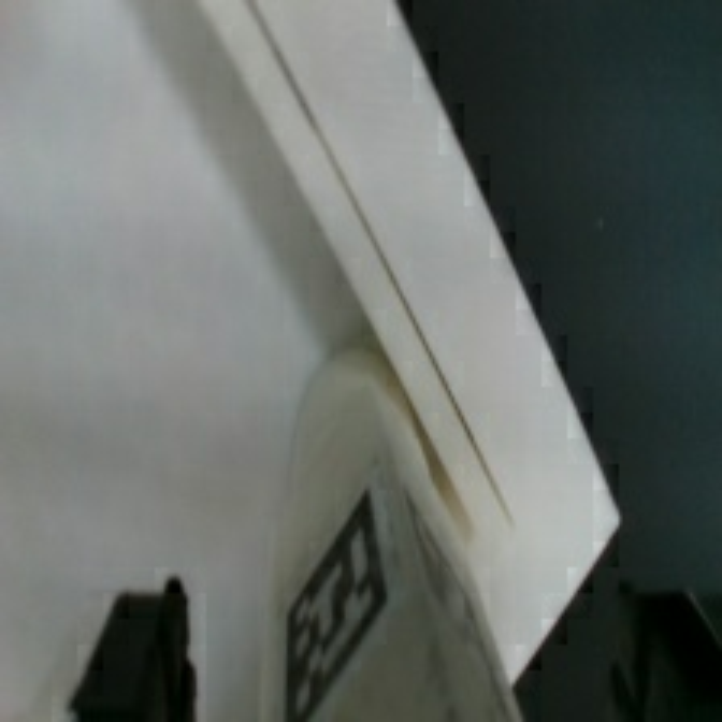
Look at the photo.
**Question:** So how far away from us is pixel (549, 530) in this picture? [cm] Answer in a sentence.
**Answer:** The camera is separated from pixel (549, 530) by 12.1 cm.

**Question:** So how far away from us is pixel (327, 494) in this picture? [cm] Answer in a sentence.
**Answer:** The camera is separated from pixel (327, 494) by 9.9 cm.

**Question:** So how far away from us is pixel (539, 288) in this picture? [cm] Answer in a sentence.
**Answer:** The camera is separated from pixel (539, 288) by 14.3 cm.

**Question:** So how far away from us is pixel (391, 401) in this picture? [cm] Answer in a sentence.
**Answer:** The camera is separated from pixel (391, 401) by 11.5 cm.

**Question:** So how far away from us is pixel (572, 430) in this picture? [cm] Answer in a sentence.
**Answer:** The camera is separated from pixel (572, 430) by 11.8 cm.

**Question:** So how far away from us is pixel (433, 420) in this picture? [cm] Answer in a sentence.
**Answer:** The camera is separated from pixel (433, 420) by 11.3 cm.

